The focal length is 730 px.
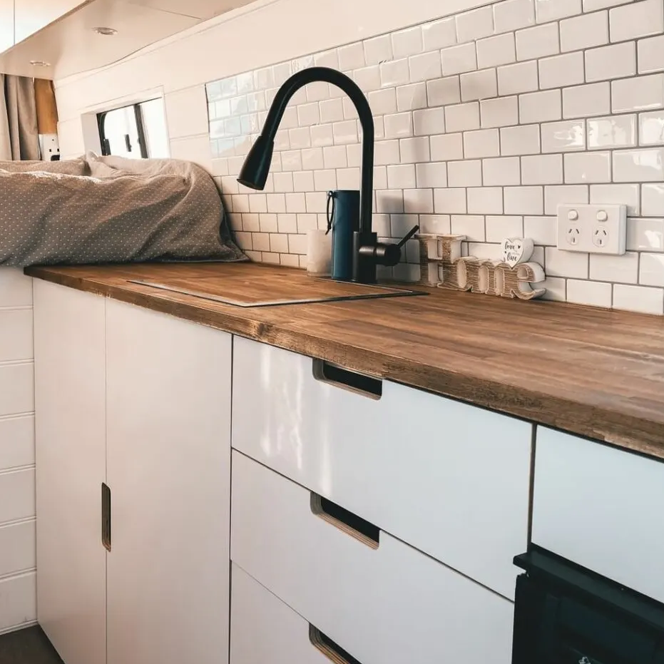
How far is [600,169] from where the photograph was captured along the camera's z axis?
1.32 m

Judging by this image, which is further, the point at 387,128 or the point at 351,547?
the point at 387,128

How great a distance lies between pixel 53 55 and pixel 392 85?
6.35 feet

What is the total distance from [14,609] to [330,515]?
4.86 feet

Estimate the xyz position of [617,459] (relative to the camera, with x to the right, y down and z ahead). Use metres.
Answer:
(0.24, 0.11, 0.62)

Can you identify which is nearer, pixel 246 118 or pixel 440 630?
pixel 440 630

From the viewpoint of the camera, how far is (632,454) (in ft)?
1.99

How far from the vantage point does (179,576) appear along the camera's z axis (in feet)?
4.47

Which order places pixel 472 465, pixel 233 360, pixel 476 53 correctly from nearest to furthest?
1. pixel 472 465
2. pixel 233 360
3. pixel 476 53

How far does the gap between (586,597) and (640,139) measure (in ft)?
2.95

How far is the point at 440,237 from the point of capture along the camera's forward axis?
1.63 metres

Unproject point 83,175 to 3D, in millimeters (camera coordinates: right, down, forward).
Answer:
(-940, -594, 2744)

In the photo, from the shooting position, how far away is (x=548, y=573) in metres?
0.65

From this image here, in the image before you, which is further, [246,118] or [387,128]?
[246,118]

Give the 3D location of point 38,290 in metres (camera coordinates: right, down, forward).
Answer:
(-0.79, -0.11, 1.96)

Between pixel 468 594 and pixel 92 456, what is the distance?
118cm

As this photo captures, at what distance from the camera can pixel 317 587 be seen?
1002 millimetres

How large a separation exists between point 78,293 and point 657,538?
4.80ft

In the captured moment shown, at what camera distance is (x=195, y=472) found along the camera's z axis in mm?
1301

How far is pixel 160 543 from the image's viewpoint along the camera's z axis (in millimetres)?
1429

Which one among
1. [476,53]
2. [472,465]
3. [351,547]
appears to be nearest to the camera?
[472,465]

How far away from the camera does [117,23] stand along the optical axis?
7.86 ft

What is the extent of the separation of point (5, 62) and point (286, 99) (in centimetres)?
223
